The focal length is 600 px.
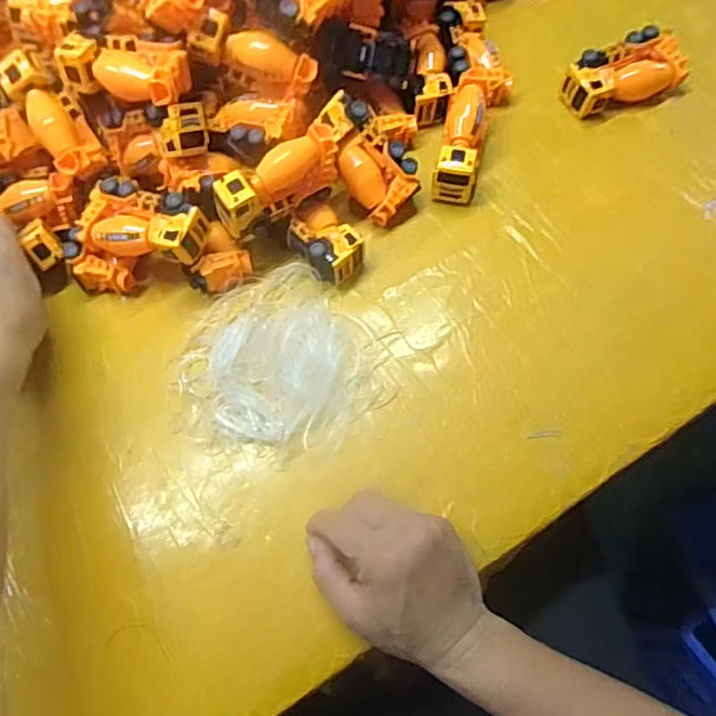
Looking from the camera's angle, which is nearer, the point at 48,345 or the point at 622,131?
the point at 48,345

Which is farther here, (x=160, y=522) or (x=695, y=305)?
(x=695, y=305)

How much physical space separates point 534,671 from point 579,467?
156 millimetres

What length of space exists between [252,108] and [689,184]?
1.275 feet

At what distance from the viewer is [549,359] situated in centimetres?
49.6

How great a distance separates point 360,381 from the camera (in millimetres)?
490

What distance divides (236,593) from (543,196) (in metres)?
0.429

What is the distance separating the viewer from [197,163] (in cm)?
52.1

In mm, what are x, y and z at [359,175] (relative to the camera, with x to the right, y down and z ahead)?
(1, -157, 540)

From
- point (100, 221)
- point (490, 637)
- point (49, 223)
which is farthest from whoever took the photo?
point (49, 223)

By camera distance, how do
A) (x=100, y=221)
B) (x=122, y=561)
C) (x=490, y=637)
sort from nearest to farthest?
(x=490, y=637) → (x=122, y=561) → (x=100, y=221)

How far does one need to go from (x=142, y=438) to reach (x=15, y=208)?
0.238 meters

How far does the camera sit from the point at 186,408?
1.598ft

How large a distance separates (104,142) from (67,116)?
0.035 metres

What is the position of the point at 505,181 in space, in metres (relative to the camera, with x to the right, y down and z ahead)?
(0.134, -0.160, 0.571)

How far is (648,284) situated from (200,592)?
43.8cm

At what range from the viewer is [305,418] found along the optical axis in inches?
18.69

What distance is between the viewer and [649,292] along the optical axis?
518 millimetres

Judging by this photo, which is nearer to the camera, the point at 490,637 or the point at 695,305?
the point at 490,637

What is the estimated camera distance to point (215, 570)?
439 millimetres

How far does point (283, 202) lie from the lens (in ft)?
1.681

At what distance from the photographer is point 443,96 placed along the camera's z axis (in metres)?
0.580

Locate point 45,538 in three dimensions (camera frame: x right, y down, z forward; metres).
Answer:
(-0.243, 0.140, 0.450)
